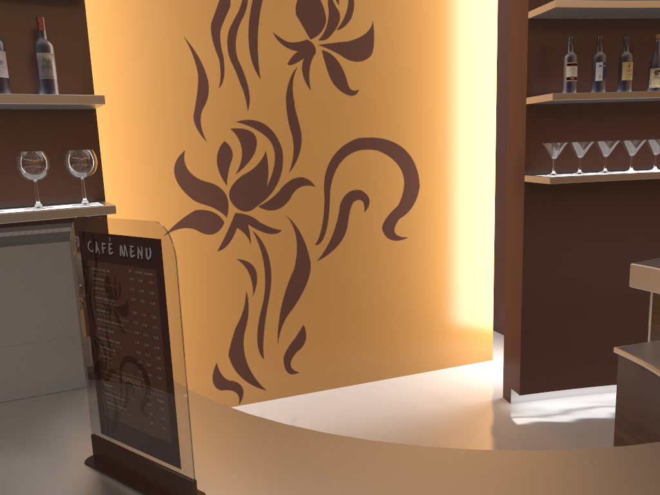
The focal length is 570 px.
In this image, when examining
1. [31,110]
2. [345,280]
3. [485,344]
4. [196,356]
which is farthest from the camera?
[485,344]

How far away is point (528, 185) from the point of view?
3210mm

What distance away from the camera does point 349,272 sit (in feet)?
12.3

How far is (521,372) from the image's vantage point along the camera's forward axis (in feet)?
11.1

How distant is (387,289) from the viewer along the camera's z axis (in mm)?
3871

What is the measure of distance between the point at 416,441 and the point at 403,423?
208mm

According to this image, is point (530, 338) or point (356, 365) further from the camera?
point (356, 365)

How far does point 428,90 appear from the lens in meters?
3.75

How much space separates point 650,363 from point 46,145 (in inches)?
96.2

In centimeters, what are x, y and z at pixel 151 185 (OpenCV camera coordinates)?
(-102, -35, 327)

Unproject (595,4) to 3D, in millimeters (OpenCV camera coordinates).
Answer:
(1324, -1209, 2847)

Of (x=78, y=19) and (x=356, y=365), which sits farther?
(x=356, y=365)

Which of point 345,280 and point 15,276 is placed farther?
point 345,280

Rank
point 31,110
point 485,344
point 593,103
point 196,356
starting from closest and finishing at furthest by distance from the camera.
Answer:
point 31,110, point 593,103, point 196,356, point 485,344

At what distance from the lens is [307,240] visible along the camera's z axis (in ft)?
11.9

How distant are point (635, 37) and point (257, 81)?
7.01 feet

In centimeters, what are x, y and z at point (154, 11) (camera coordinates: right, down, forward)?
(-96, -130, 313)

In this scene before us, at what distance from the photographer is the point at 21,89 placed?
226 centimetres

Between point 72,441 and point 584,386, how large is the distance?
10.6 ft

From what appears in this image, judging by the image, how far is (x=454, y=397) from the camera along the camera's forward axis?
12.0ft

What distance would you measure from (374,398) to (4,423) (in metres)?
2.80

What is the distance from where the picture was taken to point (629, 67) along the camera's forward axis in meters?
3.03

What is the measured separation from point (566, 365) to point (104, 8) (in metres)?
3.32
